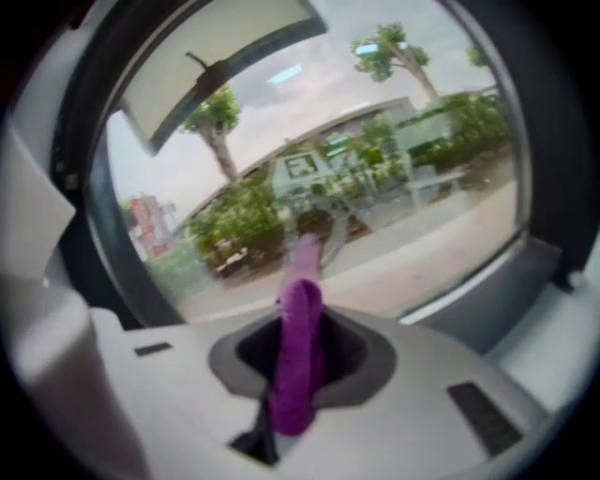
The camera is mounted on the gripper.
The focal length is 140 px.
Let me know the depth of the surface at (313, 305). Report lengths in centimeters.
Roughly 9.3 cm from the viewpoint.
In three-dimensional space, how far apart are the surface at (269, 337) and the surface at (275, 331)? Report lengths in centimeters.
My estimate is 0.6 cm.
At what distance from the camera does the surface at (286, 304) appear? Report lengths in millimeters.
The camera is 89 mm from the surface at (286, 304).
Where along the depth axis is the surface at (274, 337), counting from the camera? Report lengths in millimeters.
79 mm.
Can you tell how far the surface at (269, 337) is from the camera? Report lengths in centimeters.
Approximately 7.4 cm.
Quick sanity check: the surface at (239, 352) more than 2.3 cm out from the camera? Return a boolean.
true
